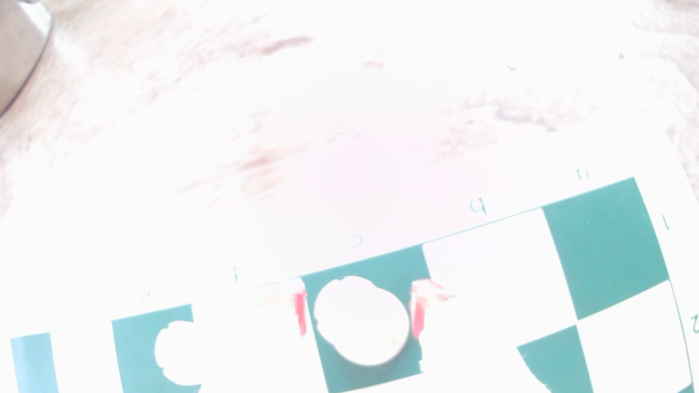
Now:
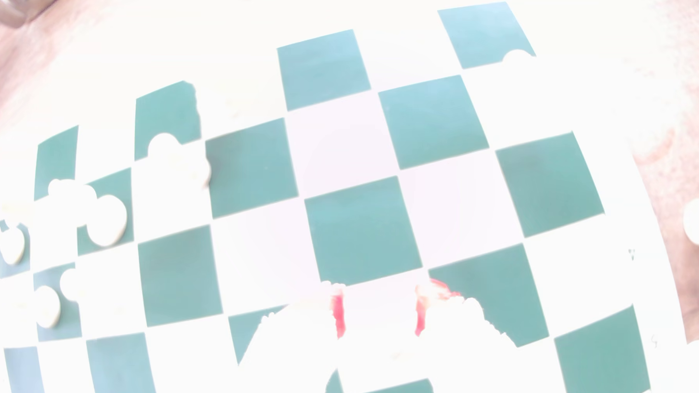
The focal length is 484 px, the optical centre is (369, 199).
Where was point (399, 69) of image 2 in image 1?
[491, 325]
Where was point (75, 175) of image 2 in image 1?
out of view
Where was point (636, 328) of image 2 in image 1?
out of view
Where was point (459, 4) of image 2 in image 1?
[573, 190]
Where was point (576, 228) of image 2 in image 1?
out of view
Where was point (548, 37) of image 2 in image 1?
[682, 239]
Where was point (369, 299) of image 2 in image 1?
out of view
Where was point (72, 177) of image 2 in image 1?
out of view
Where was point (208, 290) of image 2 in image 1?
out of view
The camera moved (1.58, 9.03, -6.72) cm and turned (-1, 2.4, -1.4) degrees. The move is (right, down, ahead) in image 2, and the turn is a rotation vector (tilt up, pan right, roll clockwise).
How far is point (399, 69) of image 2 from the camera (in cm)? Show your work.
In image 1: (491, 325)
Lens distortion: too large to triangulate
Depth ≈ 19.9 cm
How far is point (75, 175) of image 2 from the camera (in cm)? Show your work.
In image 1: out of view, so can't triangulate
Depth ≈ 19.9 cm
